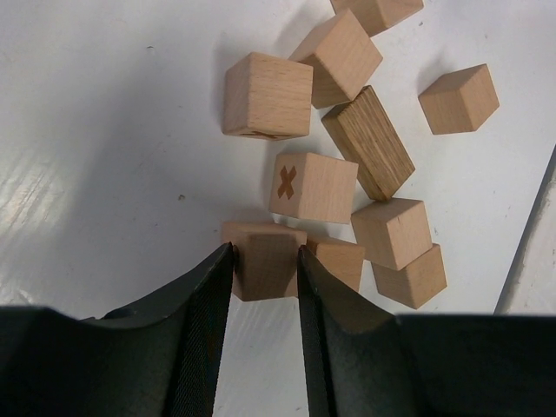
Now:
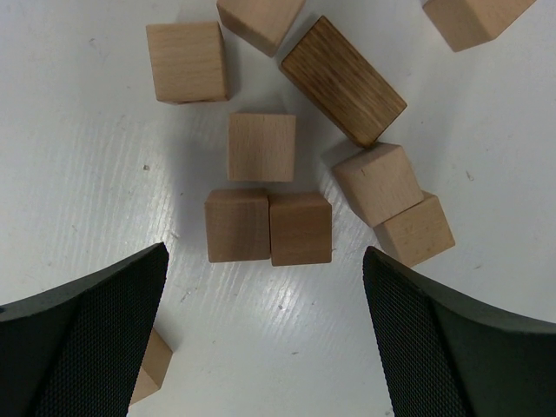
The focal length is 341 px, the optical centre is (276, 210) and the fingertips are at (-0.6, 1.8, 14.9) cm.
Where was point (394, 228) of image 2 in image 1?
[413, 272]
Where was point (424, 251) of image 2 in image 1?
[429, 291]
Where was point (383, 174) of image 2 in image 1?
[411, 223]
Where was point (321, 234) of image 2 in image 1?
[354, 275]
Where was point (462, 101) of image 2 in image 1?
[435, 172]
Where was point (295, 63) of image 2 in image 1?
[348, 119]
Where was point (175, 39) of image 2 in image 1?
[277, 72]
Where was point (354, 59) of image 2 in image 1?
[387, 125]
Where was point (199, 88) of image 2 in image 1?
[289, 123]
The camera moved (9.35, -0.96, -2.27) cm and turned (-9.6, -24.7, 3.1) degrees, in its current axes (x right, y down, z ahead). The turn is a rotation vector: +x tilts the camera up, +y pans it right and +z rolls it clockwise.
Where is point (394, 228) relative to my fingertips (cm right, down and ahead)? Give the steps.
Same point in image 1: (413, 272)
Lens distortion: small
Without the rotation = (413, 272) rotated by (9.6, 24.7, -3.1) degrees = (634, 210)
Disparity in x = 634 − 394 = 240 px
Pixels from centre = 634 − 276 = 358 px
Depth = (focal length × move right − pixels from centre × move ahead) / disparity = (341 × 9.35 − 358 × (-2.27)) / 240 = (3188.35 − (-812.66)) / 240 = 4001.01 / 240 = 16.7 cm
Right of the camera = (x − centre x) × depth / focal length = (394 − 276) × 16.7 / 341 = 5.8 cm
Down from the camera = (y − centre y) × depth / focal length = (228 − 210) × 16.7 / 341 = 0.9 cm
From the fingertips = (right, down, depth) − fingertips = (5.8, 0.9, 16.7) − (-0.6, 1.8, 14.9) = (6.4, -0.9, 1.8) cm
Would closing now pinch that exact spot? no
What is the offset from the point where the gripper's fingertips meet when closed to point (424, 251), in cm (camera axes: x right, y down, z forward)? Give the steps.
Same point in image 1: (429, 291)
Lens distortion: small
Without the rotation = (429, 291) rotated by (9.6, 24.7, -3.1) degrees = (662, 235)
Disparity in x = 662 − 424 = 238 px
Pixels from centre = 662 − 276 = 386 px
Depth = (focal length × move right − pixels from centre × move ahead) / disparity = (341 × 9.35 − 386 × (-2.27)) / 238 = (3188.35 − (-876.22)) / 238 = 4064.57 / 238 = 17.1 cm
Right of the camera = (x − centre x) × depth / focal length = (424 − 276) × 17.1 / 341 = 7.4 cm
Down from the camera = (y − centre y) × depth / focal length = (251 − 210) × 17.1 / 341 = 2.1 cm
From the fingertips = (right, down, depth) − fingertips = (7.4, 2.1, 17.1) − (-0.6, 1.8, 14.9) = (8.0, 0.3, 2.2) cm
Would closing now pinch that exact spot? no
